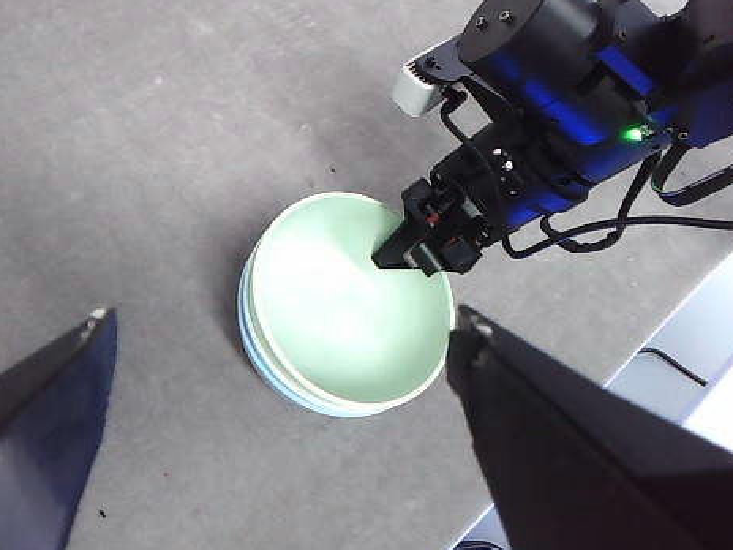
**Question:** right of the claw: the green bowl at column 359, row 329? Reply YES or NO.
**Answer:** YES

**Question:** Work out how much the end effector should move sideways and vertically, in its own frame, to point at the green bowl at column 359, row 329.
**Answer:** right 5.0 cm, then down 18.6 cm

